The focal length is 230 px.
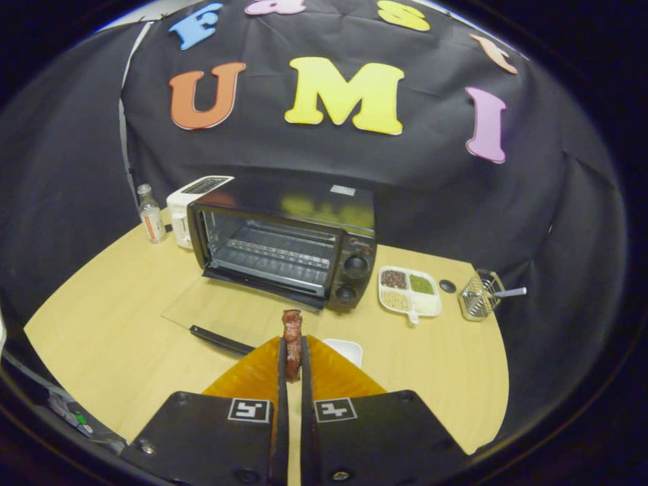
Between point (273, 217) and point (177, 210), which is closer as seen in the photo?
point (273, 217)

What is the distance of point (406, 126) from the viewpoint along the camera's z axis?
21.91 inches

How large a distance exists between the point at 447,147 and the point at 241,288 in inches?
28.88

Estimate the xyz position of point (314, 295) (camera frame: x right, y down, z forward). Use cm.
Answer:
(-1.6, 11.2, 41.5)

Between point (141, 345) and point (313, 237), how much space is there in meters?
0.481

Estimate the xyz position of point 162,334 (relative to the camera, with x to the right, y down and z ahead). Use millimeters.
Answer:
(-291, 195, 302)

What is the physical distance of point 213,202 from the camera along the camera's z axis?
0.365m

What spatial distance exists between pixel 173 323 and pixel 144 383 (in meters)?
0.157

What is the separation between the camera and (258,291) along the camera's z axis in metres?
0.438

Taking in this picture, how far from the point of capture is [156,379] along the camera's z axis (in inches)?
8.72

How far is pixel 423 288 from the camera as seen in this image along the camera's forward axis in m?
0.486

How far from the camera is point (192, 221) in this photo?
1.200 feet

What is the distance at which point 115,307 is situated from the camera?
311 millimetres

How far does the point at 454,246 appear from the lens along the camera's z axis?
2.448 feet

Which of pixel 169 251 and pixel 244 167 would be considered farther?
pixel 244 167

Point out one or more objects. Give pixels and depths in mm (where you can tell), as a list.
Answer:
- wire basket (479, 296)
- white appliance (181, 201): 443 mm
- small bottle (151, 214): 478 mm
- small white dish (347, 350): 315 mm
- toaster oven (289, 239): 553 mm

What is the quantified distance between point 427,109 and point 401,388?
794 millimetres

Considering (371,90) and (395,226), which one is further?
(395,226)
